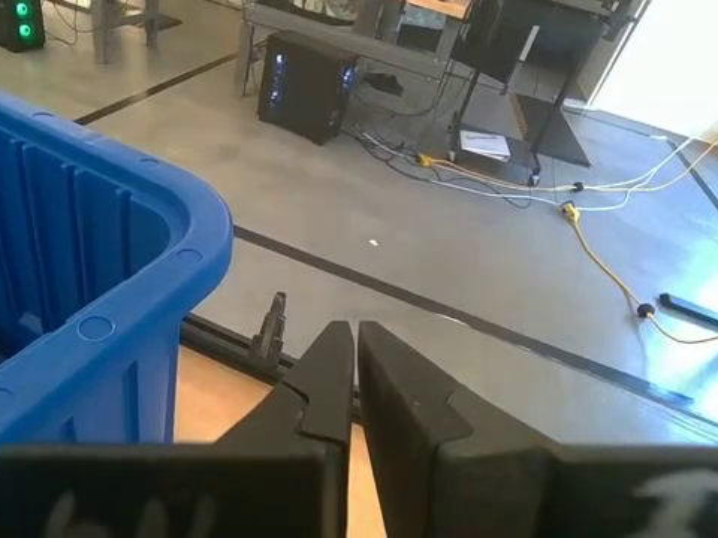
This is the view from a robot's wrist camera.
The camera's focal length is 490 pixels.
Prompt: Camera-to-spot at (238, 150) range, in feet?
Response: 8.3 feet.

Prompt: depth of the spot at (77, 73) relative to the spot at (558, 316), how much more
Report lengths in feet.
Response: 2.0 feet.

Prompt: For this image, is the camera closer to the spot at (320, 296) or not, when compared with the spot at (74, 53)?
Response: Yes.

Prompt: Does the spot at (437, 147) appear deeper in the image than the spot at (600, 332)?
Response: Yes.

